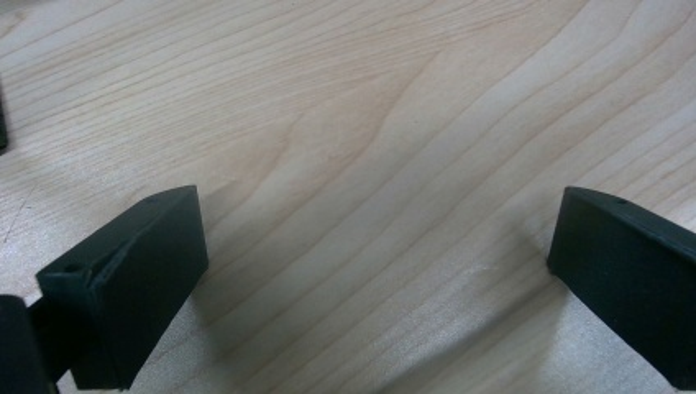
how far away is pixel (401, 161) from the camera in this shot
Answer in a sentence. I'd estimate 13.2cm.
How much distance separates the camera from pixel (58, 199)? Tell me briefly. Roughly 12.3cm.
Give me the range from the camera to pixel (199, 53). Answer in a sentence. That's 15.2cm.
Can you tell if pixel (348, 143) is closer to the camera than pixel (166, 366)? no
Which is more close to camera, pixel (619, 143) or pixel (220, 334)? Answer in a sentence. That would be pixel (220, 334).
